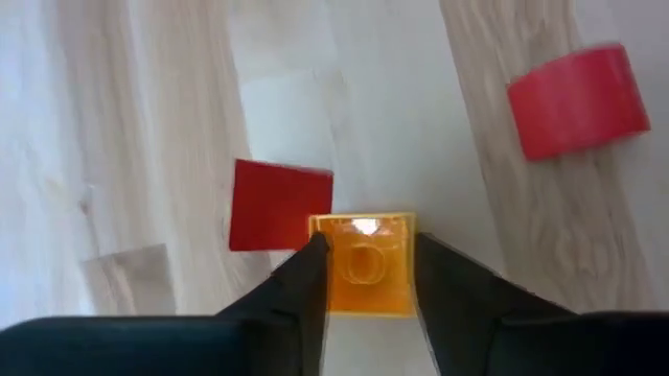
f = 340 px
Question: Of the surface at (x=508, y=283) and the surface at (x=505, y=42), which one is farther from the camera?
Answer: Looks like the surface at (x=505, y=42).

Question: Of the surface at (x=7, y=141) and the surface at (x=375, y=341), which one is farther from the camera?
Answer: Looks like the surface at (x=7, y=141).

Question: What's the spatial distance between the surface at (x=508, y=283) and the surface at (x=505, y=42)?
Answer: About 10 centimeters apart.

Question: i need the depth for the surface at (x=307, y=213)
Answer: It's about 13 centimeters away.

